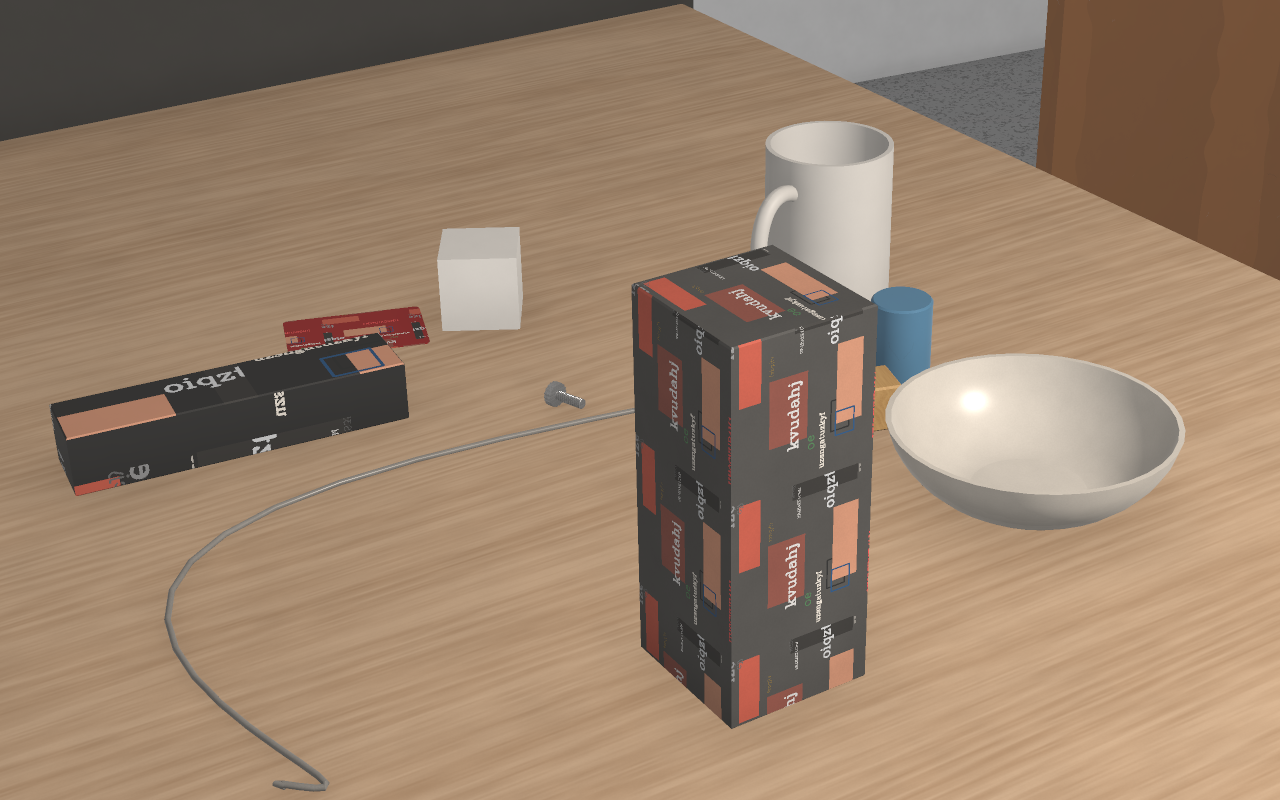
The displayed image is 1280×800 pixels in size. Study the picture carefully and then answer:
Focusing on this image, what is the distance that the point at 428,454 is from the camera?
1124mm

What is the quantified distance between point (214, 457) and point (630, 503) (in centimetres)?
23.4

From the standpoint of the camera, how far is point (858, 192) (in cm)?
122.4

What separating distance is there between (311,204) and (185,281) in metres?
0.143

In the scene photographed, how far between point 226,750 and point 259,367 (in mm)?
305

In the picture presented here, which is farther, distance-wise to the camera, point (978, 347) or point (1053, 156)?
point (1053, 156)

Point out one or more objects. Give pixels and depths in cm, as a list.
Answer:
- bolt (560, 396): 117.0 cm
- mug (830, 201): 122.4 cm

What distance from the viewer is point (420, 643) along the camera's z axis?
3.181 ft

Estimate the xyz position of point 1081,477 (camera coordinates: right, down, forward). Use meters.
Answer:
(0.234, 0.041, 1.085)

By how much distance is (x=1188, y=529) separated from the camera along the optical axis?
3.426 ft

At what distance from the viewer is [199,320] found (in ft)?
4.231

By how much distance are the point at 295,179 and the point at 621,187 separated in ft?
0.790

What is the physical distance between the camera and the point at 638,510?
926mm

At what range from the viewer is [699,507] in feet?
2.870

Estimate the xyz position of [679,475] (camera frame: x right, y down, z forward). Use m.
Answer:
(0.017, 0.033, 0.883)

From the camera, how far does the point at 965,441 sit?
3.642ft

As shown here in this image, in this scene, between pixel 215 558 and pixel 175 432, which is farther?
pixel 175 432
